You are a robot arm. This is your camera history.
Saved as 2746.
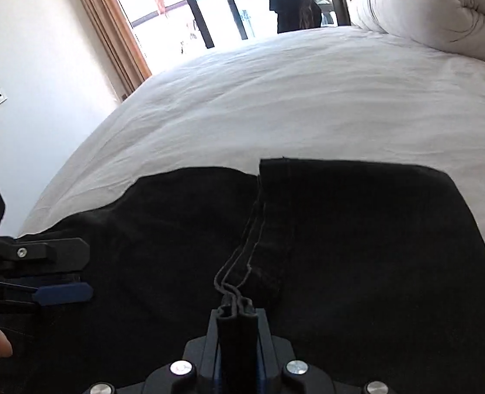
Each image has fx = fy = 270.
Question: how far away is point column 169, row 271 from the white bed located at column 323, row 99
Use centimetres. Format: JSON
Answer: {"answer_cm": 32.9}

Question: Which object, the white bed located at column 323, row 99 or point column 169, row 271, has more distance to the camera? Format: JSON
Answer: {"answer": "white bed located at column 323, row 99"}

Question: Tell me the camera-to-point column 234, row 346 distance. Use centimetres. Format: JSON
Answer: {"answer_cm": 7.9}

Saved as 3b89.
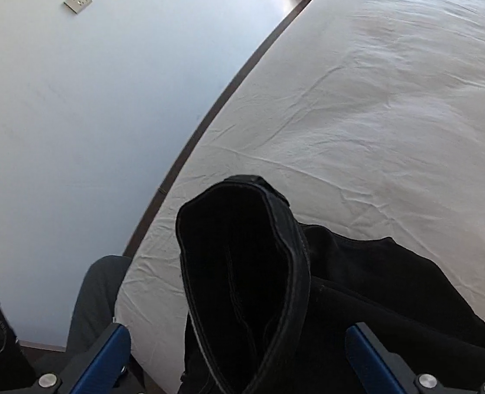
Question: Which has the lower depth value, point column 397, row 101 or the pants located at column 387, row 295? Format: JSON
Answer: {"answer": "pants located at column 387, row 295"}

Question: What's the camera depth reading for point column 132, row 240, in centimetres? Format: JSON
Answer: {"answer_cm": 122.0}

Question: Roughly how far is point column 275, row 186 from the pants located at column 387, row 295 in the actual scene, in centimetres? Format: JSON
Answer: {"answer_cm": 18.7}

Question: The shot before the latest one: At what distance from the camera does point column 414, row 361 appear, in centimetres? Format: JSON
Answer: {"answer_cm": 9.4}

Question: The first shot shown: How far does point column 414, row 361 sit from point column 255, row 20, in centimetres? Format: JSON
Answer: {"answer_cm": 283.0}

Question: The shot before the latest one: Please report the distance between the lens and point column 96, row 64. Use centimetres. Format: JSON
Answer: {"answer_cm": 183.6}

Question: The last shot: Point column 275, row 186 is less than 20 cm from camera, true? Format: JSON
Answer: {"answer": false}

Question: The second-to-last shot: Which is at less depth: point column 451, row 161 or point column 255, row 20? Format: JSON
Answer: {"answer": "point column 451, row 161"}

